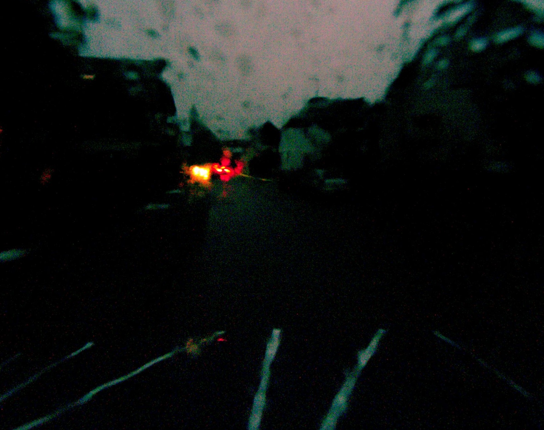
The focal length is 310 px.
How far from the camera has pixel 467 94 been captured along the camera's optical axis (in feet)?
43.9

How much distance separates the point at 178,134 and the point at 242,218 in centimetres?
4039

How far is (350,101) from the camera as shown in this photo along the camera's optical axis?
32240 mm

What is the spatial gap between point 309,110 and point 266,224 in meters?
26.3

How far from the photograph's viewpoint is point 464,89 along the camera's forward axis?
13415mm

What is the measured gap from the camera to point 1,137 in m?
10.1

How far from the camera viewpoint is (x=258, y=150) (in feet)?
198

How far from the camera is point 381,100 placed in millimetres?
14088

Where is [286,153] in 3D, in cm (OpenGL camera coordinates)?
(161, 670, -3305)

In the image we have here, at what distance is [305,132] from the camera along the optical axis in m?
31.3

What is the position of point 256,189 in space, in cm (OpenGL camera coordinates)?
(-109, 196, -2317)

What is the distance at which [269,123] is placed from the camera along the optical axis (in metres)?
59.5

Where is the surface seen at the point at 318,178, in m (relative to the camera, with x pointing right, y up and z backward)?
(2.03, 1.60, -13.23)

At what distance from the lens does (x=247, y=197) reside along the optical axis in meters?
17.7

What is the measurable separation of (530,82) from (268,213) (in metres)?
9.30
